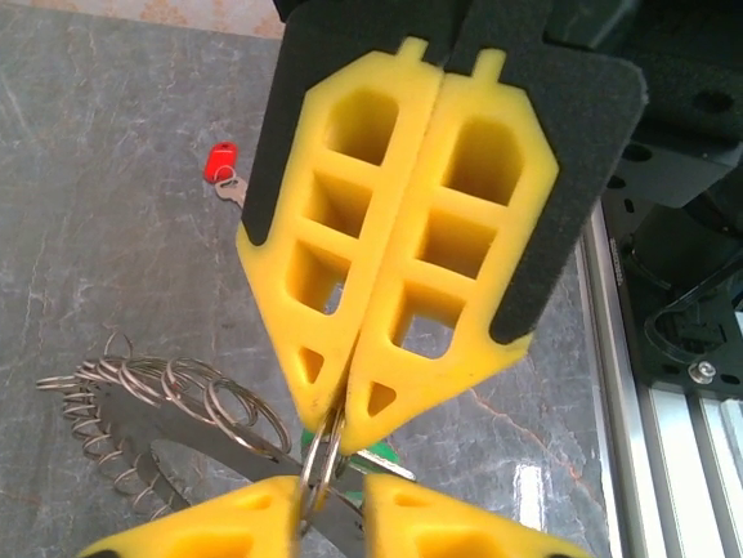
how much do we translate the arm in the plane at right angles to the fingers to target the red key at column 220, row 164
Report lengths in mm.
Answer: 91 millimeters left and 0 millimeters up to line up with the red key at column 220, row 164.
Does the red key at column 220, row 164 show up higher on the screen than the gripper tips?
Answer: Yes.
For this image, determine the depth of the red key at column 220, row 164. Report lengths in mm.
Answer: It's about 409 millimeters away.
